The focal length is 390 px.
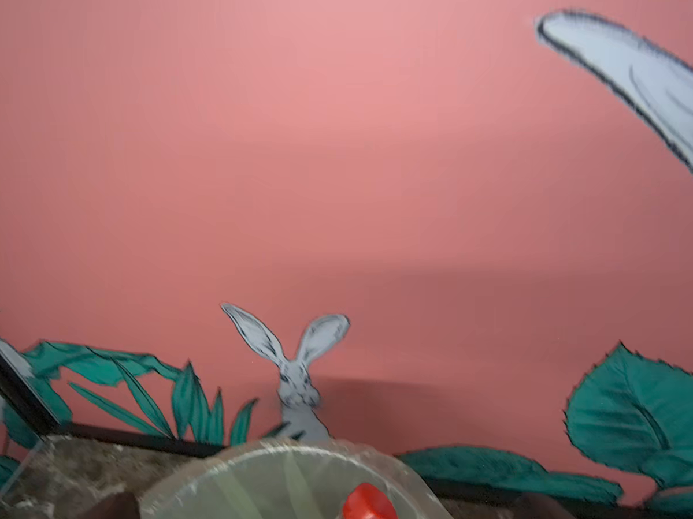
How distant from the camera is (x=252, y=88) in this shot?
353 millimetres

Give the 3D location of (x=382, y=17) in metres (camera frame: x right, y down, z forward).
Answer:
(0.026, -0.170, 0.315)

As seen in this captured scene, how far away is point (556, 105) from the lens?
1.075ft

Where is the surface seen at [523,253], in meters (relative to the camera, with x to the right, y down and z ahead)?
(0.171, -0.003, 0.392)

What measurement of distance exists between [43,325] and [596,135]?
734 mm

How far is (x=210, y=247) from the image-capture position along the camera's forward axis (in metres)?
0.447

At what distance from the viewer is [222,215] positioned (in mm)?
423

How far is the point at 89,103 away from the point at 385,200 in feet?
0.993

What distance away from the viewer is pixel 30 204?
453 millimetres

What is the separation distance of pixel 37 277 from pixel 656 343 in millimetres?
760

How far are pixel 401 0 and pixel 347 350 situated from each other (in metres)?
0.348

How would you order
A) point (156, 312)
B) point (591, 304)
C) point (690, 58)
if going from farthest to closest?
1. point (156, 312)
2. point (591, 304)
3. point (690, 58)

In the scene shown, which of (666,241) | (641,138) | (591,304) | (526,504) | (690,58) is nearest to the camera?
(526,504)

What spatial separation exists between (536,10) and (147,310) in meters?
0.518

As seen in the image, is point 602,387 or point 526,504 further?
point 602,387

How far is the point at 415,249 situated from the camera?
1.340ft

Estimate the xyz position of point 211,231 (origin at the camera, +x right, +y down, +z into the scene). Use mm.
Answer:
(-154, -27, 435)

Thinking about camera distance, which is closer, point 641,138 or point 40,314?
point 641,138

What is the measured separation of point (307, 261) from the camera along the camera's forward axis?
1.433ft

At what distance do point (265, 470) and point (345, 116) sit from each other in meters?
0.302

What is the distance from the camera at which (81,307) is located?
53.5 cm

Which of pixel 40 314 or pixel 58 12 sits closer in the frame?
pixel 58 12

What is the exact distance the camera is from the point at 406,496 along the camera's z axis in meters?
0.287
